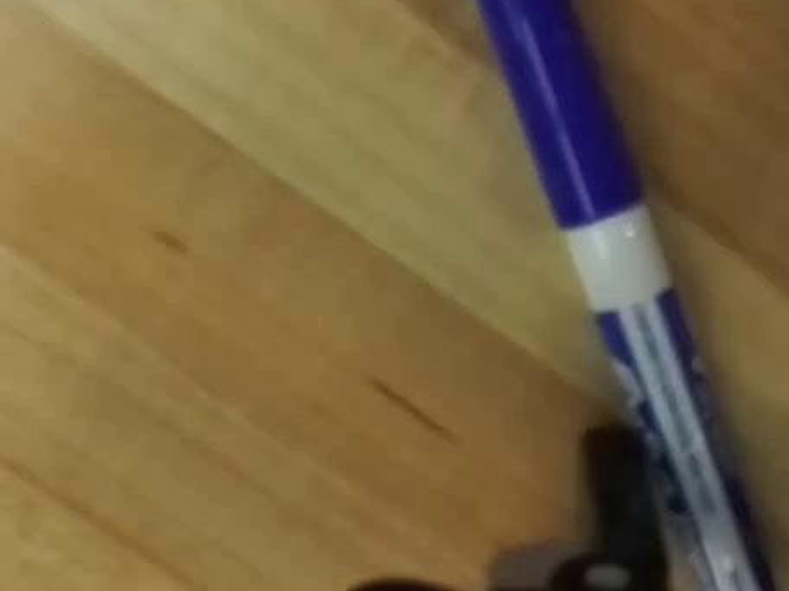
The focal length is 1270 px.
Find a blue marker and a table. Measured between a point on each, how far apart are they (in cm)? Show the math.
Blue marker: at (646, 324), depth: about 15.9 cm
Table: at (198, 368), depth: about 16.3 cm
Offset across the image: about 5.8 cm
Depth offset = 16.3 - 15.9 = 0.4 cm
Straight-line distance = sqrt(offset across the image^2 + depth offset^2) = sqrt(5.8^2 + 0.4^2) = 5.8 cm
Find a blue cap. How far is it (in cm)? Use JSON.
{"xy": [537, 40], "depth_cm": 15.2}
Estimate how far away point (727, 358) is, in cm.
16.9
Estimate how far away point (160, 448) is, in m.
0.165
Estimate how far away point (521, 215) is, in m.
0.164
